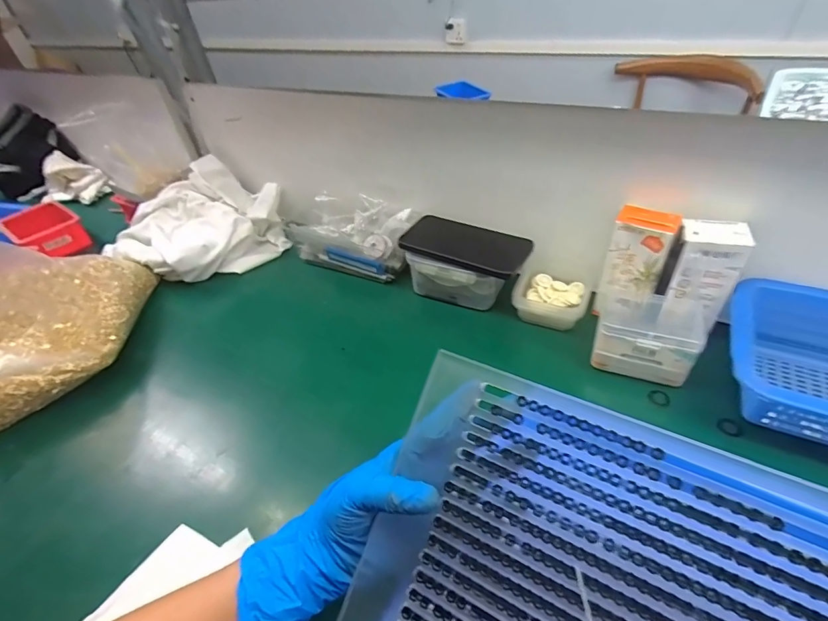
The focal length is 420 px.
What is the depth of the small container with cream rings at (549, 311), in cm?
52.0
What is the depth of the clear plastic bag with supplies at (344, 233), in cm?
63.1
